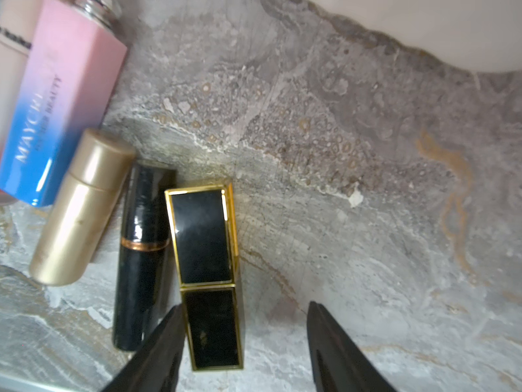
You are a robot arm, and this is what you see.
Q1. Left or right of the claw is the gold tube at <82, 207>?
A1. Should be left.

Q2. To aim at the square black-and-gold lipstick at <203, 237>, where should the TCP go, across and up or down?
A2. Jog 1.8 cm to the left and 3.6 cm up.

Q3. Distance-wise, which is closer to the fingertips: the pink-and-blue tube at <60, 102> or the round black lipstick at <144, 250>?
A3. Closer one's the round black lipstick.

Q4. Teleop check: in the wrist view, should I jog up or down to line up with the gold tube at <82, 207>, and how far?
A4. Move 4.3 cm up.

